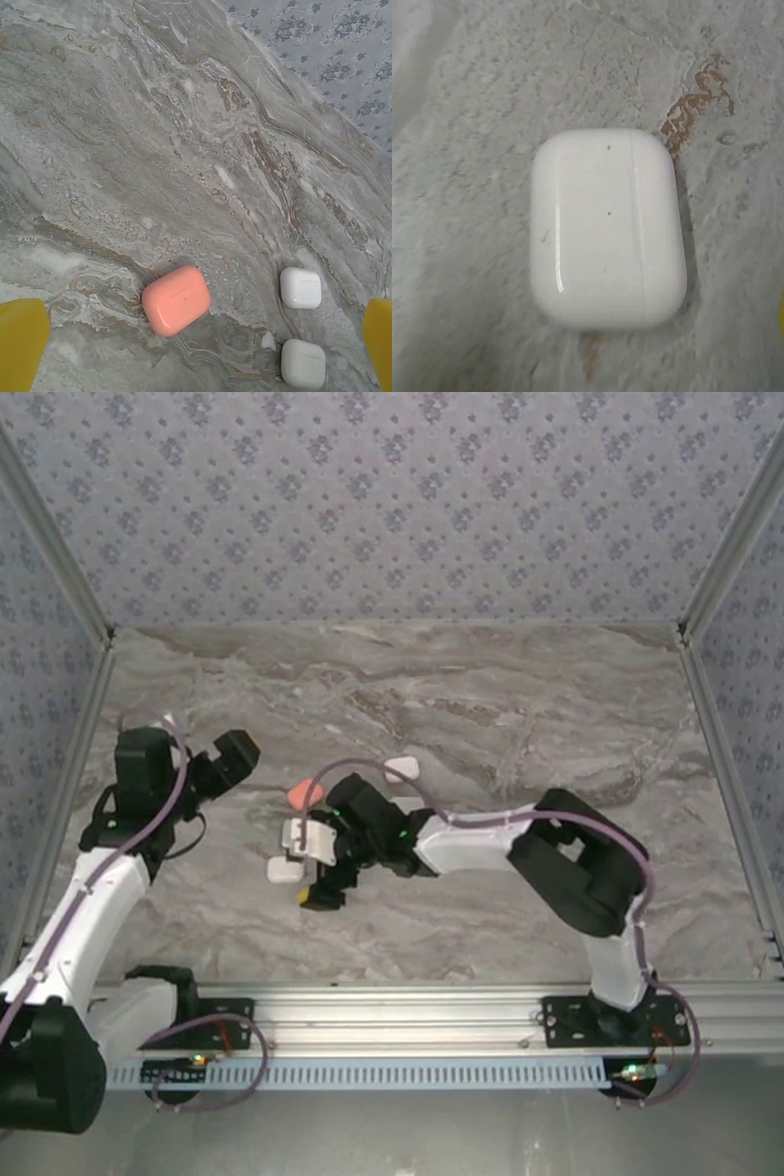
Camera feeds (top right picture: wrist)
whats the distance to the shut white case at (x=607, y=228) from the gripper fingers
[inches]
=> approx. 1.1 inches
